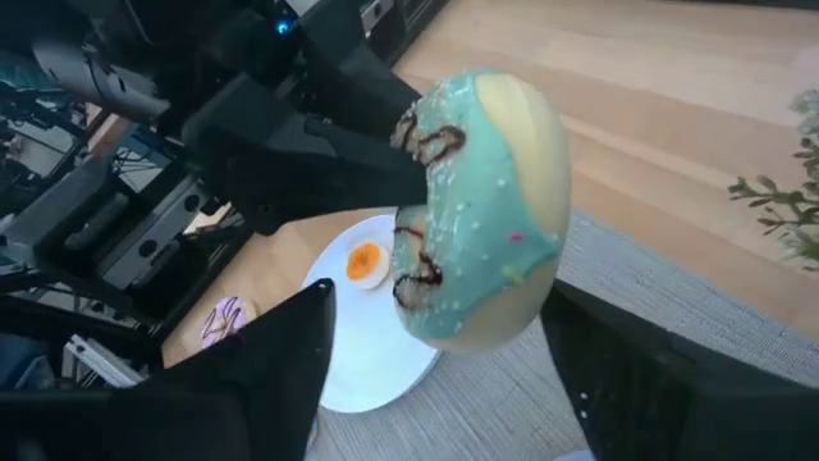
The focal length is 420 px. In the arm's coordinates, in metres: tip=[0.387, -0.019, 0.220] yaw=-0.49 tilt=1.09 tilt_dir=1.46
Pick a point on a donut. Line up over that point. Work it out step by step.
Donut: at (492, 192)
Spot straight below the gripper: (448, 303)
Error right in the image ≈ 0.022 m
Error up in the image ≈ 0.015 m
Image right, in the arm's axes = (cos(yaw), sin(yaw)) = (cos(-0.49), sin(-0.49)) = (0.882, -0.471)
Image up, in the arm's axes = (-sin(yaw), cos(yaw)) = (0.471, 0.882)
Move = error right × image right + error up × image up = 0.022 × (0.882, -0.471) + 0.015 × (0.471, 0.882) = (0.026, 0.003) m
New position = tip + move = (0.387, -0.019) + (0.026, 0.003) = (0.413, -0.016) m
Distance to move = √(0.026² + 0.003²) = 0.026 m
Lined up before the move (within 0.02 m)? 0.026 ≥ 0.02, so no
